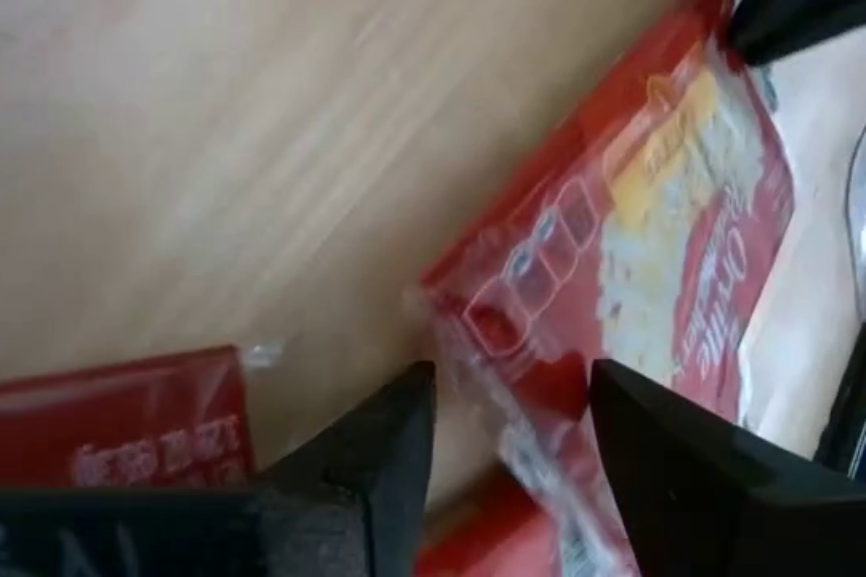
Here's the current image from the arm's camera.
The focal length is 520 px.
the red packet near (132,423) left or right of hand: Left.
